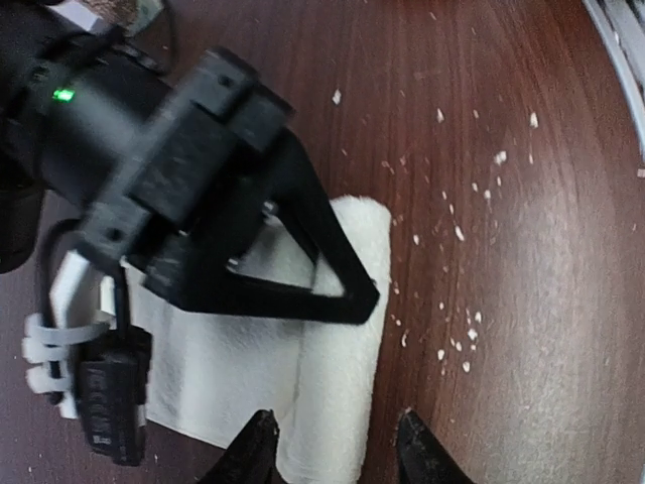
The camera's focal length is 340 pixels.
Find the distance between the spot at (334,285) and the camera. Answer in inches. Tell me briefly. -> About 5.5 in from the camera.
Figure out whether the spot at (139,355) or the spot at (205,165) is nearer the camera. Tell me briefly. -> The spot at (205,165) is nearer.
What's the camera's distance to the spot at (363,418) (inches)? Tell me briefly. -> It's roughly 5.6 in from the lens.
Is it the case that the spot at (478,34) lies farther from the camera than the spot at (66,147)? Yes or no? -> yes
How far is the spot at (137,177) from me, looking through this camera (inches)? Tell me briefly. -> 2.7 in or so.
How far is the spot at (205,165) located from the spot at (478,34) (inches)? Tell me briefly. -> They're about 7.8 in apart.
